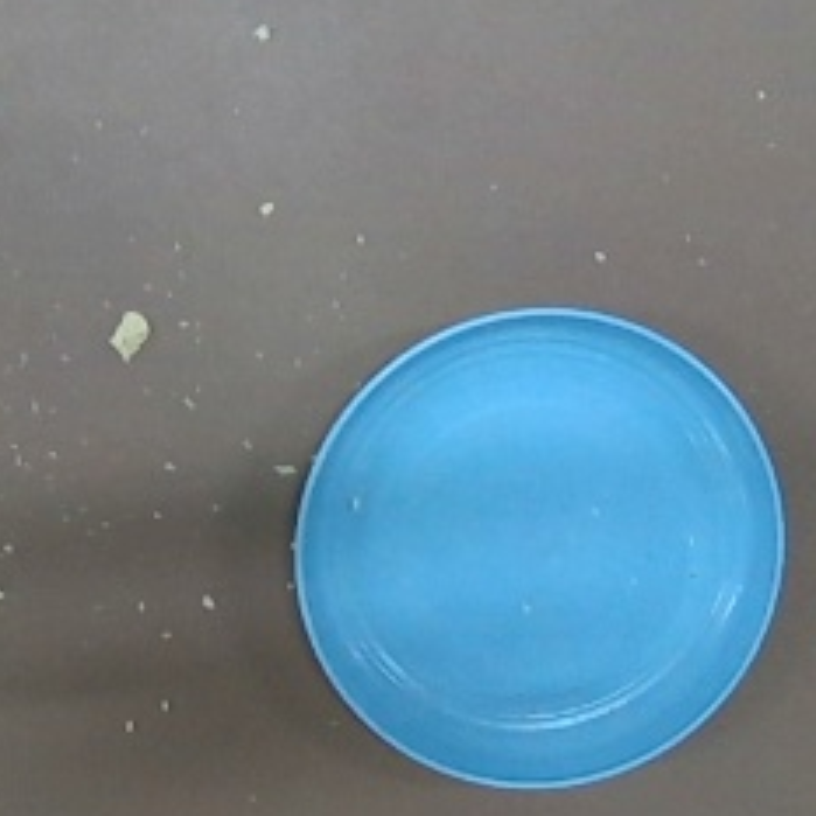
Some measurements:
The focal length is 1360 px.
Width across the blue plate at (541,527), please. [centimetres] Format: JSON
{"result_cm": 19.7}

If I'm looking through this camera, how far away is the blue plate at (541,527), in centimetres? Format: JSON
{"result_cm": 56.3}

